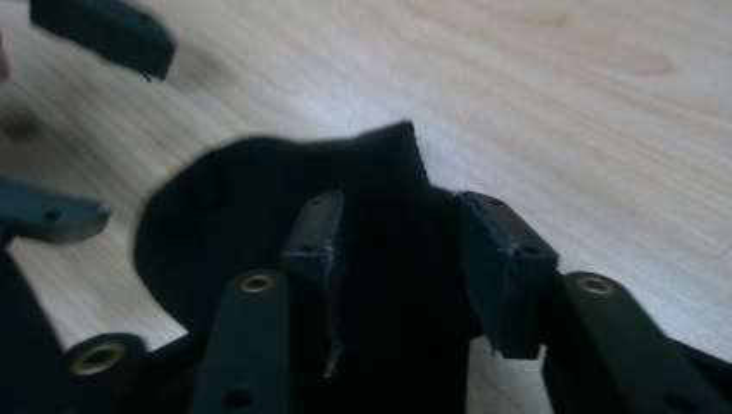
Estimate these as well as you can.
i need the depth for the spot at (x=677, y=332)
A) 5.0 centimetres B) 10.7 centimetres
B) 10.7 centimetres
i need the depth for the spot at (x=118, y=316)
A) 12.5 centimetres B) 6.6 centimetres C) 23.9 centimetres D) 45.6 centimetres
A) 12.5 centimetres
i need the depth for the spot at (x=132, y=287)
A) 6.5 centimetres B) 12.9 centimetres
B) 12.9 centimetres
i need the depth for the spot at (x=492, y=221)
A) 8.0 centimetres B) 81.9 centimetres C) 17.3 centimetres D) 37.6 centimetres
A) 8.0 centimetres
i need the depth for the spot at (x=244, y=223)
A) 10.9 centimetres B) 6.1 centimetres C) 19.5 centimetres D) 3.4 centimetres
A) 10.9 centimetres
i need the depth for the spot at (x=456, y=133)
A) 6.8 centimetres B) 57.6 centimetres C) 13.9 centimetres D) 28.3 centimetres
C) 13.9 centimetres
How far does the camera sit from the spot at (x=518, y=354)?
A) 7.1 centimetres B) 13.7 centimetres C) 26.4 centimetres
A) 7.1 centimetres
Roughly how far is the spot at (x=132, y=287) from the spot at (x=518, y=354) in the actual scene?
A) 42.1 centimetres B) 6.7 centimetres C) 12.4 centimetres D) 22.9 centimetres
C) 12.4 centimetres
